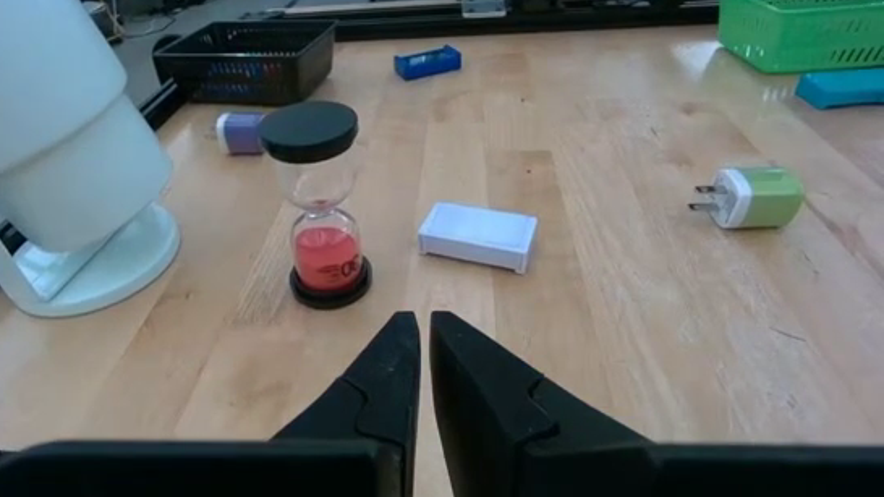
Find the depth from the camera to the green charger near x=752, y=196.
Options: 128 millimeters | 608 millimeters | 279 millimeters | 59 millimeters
279 millimeters
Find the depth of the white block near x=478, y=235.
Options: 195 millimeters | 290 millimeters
290 millimeters
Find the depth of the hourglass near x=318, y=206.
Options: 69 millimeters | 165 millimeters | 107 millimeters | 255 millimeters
255 millimeters
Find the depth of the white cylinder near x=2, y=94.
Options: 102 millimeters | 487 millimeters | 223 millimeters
223 millimeters
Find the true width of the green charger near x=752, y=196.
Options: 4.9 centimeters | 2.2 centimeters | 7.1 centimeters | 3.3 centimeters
3.3 centimeters
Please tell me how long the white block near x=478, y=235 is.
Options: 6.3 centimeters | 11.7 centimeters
6.3 centimeters
